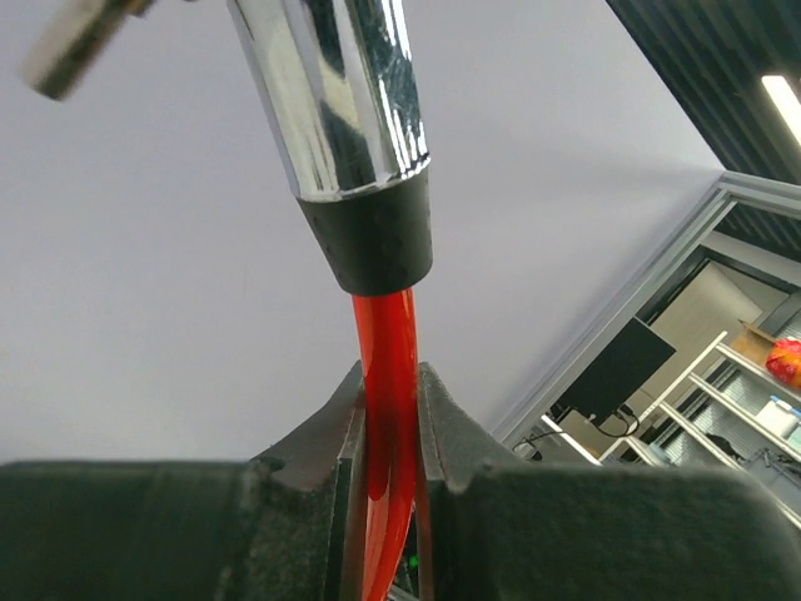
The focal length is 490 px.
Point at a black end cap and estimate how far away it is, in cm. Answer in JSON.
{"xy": [373, 237], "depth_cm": 7.9}
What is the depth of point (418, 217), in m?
0.081
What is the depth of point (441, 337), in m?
0.720
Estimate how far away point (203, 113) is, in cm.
51.7
